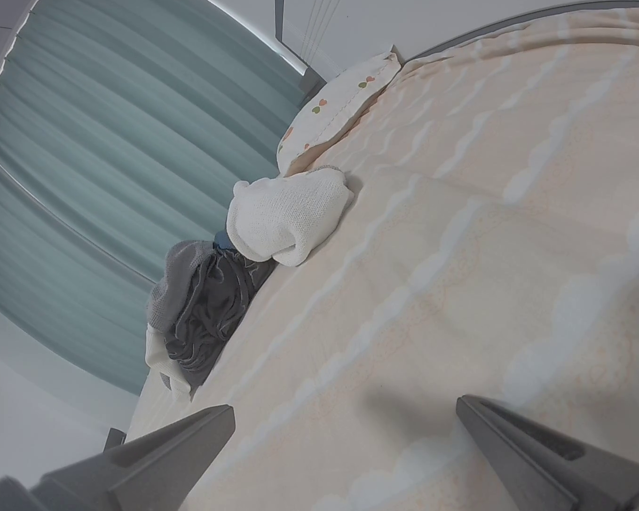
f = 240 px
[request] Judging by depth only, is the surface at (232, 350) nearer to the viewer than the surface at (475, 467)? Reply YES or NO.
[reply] NO.
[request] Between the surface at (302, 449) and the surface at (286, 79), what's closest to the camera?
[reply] The surface at (302, 449).
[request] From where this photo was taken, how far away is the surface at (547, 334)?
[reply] About 6.5 centimeters.
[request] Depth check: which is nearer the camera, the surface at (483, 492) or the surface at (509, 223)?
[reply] The surface at (483, 492).
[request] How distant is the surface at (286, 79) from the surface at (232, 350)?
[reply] About 152.7 centimeters.
